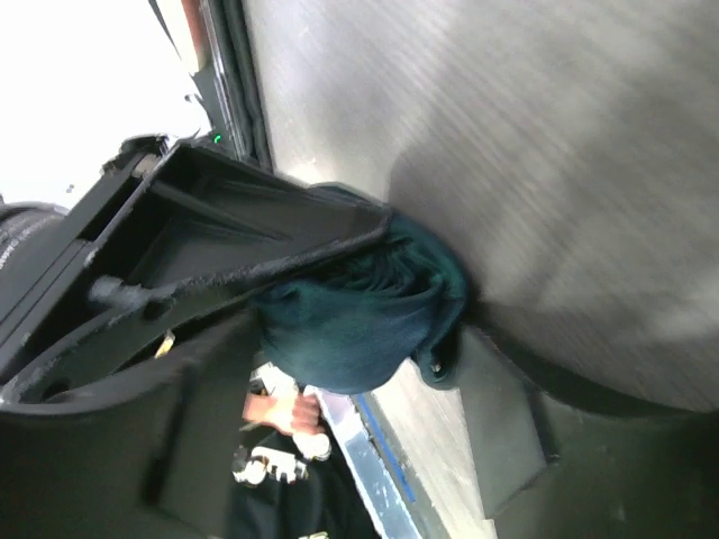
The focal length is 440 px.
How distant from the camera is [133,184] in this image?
0.16m

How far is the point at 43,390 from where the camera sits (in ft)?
0.36

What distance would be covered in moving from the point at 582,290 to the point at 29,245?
6.64 inches

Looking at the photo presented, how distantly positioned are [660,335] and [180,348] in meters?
0.10

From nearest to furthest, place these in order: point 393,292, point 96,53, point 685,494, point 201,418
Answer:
point 685,494
point 201,418
point 393,292
point 96,53

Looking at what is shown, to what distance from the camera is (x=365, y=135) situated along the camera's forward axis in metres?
0.17

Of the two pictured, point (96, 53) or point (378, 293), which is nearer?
point (378, 293)

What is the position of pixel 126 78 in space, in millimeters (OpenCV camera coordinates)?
(-383, -312, 710)

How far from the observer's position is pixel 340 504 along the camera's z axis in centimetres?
92.0

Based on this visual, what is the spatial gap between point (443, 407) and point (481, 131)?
143 mm

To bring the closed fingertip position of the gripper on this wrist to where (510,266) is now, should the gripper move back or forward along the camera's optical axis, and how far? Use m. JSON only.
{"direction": "back", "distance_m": 0.035}

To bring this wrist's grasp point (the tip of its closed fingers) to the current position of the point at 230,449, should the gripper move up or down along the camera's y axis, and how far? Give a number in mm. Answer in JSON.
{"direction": "down", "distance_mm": 32}

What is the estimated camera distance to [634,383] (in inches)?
3.55

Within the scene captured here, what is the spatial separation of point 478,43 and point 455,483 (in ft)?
0.73

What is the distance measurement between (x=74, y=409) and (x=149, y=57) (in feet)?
2.59

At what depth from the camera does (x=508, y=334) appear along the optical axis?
12.8 cm

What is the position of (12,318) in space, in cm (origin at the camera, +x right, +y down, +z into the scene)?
(-9.6, 1.4, 12.0)

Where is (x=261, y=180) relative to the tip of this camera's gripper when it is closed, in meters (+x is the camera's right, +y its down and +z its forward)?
(-0.033, -0.050, 0.008)

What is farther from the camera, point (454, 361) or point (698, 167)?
point (454, 361)

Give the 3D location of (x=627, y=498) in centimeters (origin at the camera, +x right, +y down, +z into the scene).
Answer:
(3.5, 3.0, 5.8)

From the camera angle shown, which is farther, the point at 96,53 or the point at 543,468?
the point at 96,53

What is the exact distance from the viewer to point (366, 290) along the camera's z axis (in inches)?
5.69

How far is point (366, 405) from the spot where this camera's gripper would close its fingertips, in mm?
266

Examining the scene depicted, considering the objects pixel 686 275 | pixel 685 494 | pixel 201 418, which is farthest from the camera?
pixel 201 418

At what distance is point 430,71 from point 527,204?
0.143 feet

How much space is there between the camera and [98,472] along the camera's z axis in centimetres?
6.2

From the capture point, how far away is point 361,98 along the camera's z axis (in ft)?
0.52
